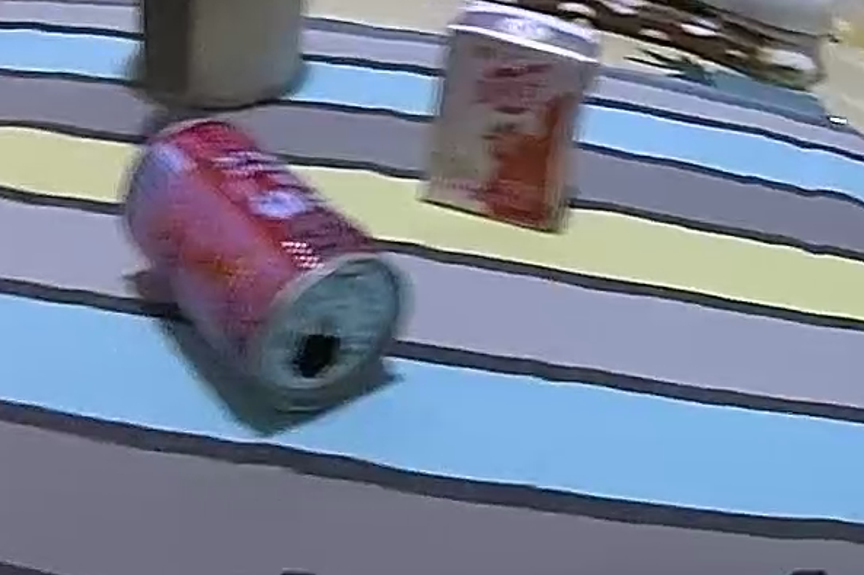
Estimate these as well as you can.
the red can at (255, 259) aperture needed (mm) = 48
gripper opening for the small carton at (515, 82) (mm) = 49
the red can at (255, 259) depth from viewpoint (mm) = 213
